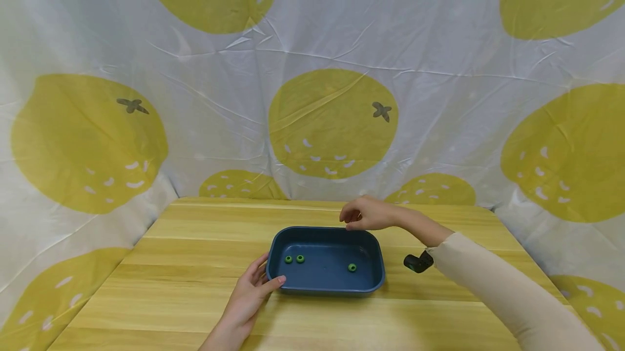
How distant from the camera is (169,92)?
1.698ft

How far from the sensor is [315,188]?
0.707 metres

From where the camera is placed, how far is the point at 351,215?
0.535m

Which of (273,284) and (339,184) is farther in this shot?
(339,184)

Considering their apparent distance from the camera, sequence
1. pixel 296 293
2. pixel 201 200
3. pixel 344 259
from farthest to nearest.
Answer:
1. pixel 201 200
2. pixel 344 259
3. pixel 296 293

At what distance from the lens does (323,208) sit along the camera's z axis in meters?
0.716

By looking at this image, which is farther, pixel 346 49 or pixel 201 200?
pixel 201 200

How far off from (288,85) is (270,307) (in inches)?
20.40

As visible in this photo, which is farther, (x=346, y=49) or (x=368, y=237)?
(x=368, y=237)

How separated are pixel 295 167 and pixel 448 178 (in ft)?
1.482

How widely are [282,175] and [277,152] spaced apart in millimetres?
91

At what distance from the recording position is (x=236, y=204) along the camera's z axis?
720 mm

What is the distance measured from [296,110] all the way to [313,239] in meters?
0.351

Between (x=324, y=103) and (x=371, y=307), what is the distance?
1.626ft

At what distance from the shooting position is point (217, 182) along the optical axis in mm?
704

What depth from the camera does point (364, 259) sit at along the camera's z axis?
55.4cm

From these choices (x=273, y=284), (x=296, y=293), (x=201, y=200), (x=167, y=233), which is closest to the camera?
(x=273, y=284)

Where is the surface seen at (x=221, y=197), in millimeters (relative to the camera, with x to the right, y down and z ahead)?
(-315, 77, 743)

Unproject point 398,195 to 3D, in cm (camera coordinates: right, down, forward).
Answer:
(24.5, 6.7, 71.0)

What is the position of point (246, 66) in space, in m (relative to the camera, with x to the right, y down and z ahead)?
(-0.153, -0.254, 0.483)

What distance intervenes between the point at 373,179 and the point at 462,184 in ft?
0.873

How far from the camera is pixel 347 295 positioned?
49.2 centimetres

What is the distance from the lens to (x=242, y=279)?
17.30 inches
